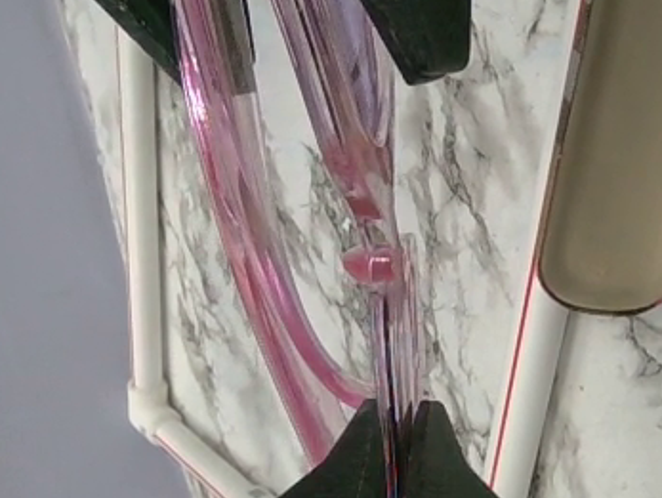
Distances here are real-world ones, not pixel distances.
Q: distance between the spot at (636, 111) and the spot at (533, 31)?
Around 7.5 cm.
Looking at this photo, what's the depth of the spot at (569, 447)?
Around 35.1 cm.
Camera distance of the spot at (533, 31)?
Around 32.9 cm.
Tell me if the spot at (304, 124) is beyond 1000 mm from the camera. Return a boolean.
False
